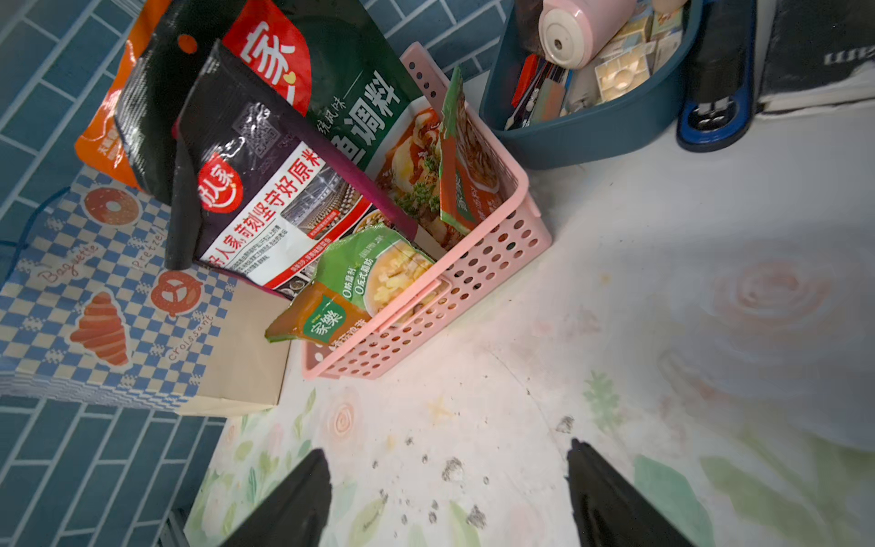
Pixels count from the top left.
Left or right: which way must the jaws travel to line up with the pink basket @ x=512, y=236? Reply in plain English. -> With respect to the fingers, the pink basket is located on the right.
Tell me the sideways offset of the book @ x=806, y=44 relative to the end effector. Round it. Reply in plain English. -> With respect to the gripper tips, the lateral displacement of the book @ x=806, y=44 is 0.22 m right.
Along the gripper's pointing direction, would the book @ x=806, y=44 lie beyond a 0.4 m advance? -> no
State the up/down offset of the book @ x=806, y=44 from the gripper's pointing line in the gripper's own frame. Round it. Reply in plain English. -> Looking through the wrist camera, the vertical separation between the gripper's forward line and the book @ x=806, y=44 is 0.13 m up.
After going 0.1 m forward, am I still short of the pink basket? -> yes
